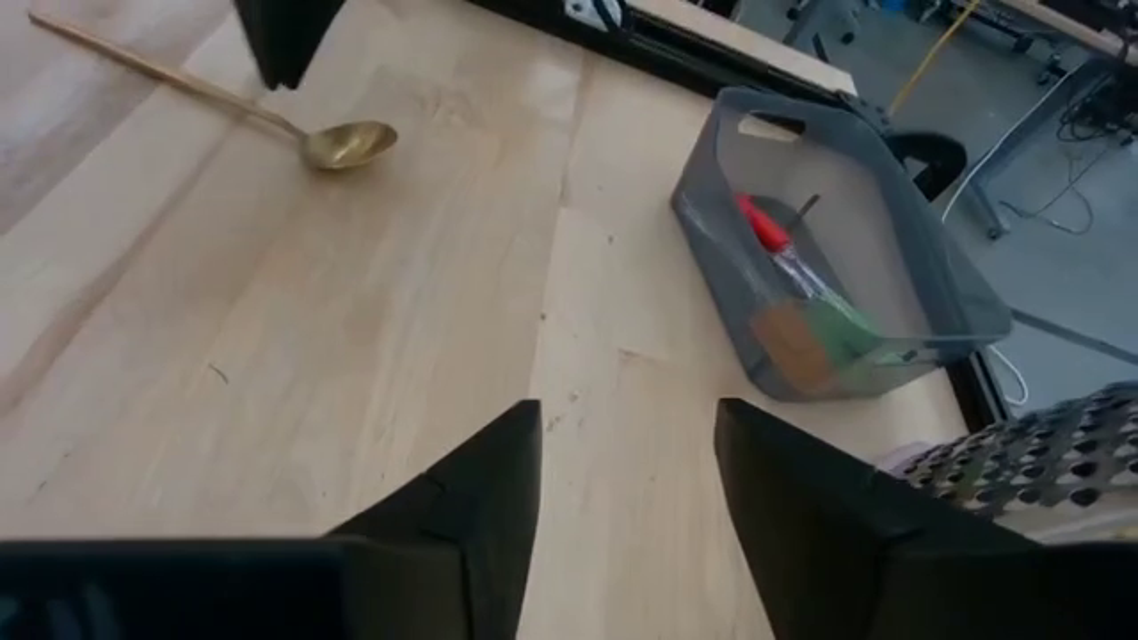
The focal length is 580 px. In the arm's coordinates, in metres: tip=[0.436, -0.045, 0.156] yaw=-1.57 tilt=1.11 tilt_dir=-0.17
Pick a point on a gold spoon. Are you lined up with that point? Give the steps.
Gold spoon: at (342, 148)
Spot straight below the gripper: (471, 622)
Error right in the picture ≈ -0.107 m
Error up in the picture ≈ 0.223 m
Picture right, in the arm's axes = (cos(yaw), sin(yaw)) = (cos(-1.57), sin(-1.57)) = (0.001, -1.000)
Picture up, in the arm's axes = (-sin(yaw), cos(yaw)) = (1.000, 0.001)
Move = error right × picture right + error up × picture up = -0.107 × (0.001, -1.000) + 0.223 × (1.000, 0.001) = (0.223, 0.107) m
Target = tip + move = (0.436, -0.045) + (0.223, 0.107) = (0.659, 0.062) m
Distance to move = √(0.223² + 0.107²) = 0.247 m
Lined up (within 0.02 m)? 0.247 ≥ 0.02, so no
